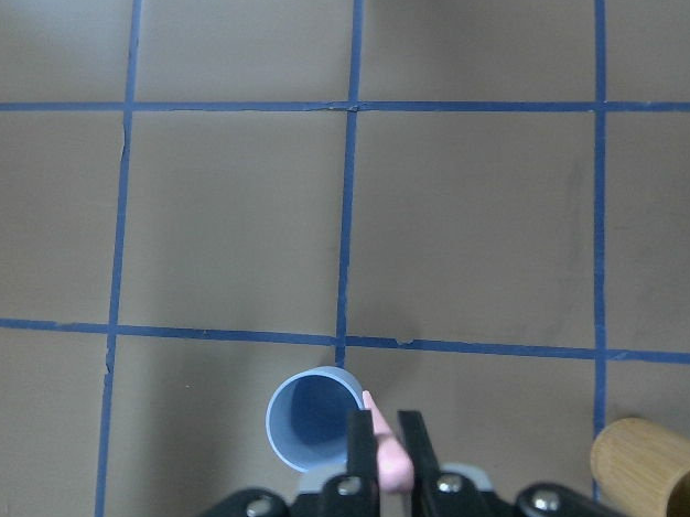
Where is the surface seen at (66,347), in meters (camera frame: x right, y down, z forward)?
(-0.291, 0.093, 0.534)

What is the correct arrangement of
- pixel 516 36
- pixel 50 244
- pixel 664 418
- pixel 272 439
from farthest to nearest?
1. pixel 50 244
2. pixel 516 36
3. pixel 664 418
4. pixel 272 439

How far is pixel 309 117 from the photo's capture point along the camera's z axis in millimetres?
522

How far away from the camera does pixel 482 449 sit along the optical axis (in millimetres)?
480

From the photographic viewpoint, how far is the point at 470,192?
0.499m

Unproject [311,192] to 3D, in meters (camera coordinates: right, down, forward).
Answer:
(-0.034, -0.067, 0.516)

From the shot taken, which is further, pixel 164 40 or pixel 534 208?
pixel 164 40

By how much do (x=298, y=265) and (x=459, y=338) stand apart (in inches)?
6.80

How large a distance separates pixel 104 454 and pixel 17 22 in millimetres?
480

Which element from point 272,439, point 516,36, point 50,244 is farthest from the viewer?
point 50,244

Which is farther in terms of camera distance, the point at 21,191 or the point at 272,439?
the point at 21,191

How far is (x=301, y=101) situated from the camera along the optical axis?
1.719ft

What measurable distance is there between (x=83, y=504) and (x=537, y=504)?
55.5 cm

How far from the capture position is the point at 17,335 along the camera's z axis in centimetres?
54.1

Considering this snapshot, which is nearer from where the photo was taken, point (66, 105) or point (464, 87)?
point (464, 87)

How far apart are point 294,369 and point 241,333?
0.065 metres

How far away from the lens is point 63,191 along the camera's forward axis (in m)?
0.546

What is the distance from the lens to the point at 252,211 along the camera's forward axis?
0.522 meters

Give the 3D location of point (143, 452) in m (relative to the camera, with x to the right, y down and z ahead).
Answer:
(-0.204, 0.197, 0.517)

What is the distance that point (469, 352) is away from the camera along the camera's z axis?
1.602ft

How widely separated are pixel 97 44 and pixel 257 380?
399mm

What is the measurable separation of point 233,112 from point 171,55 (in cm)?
9.4

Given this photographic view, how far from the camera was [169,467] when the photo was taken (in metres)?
0.513
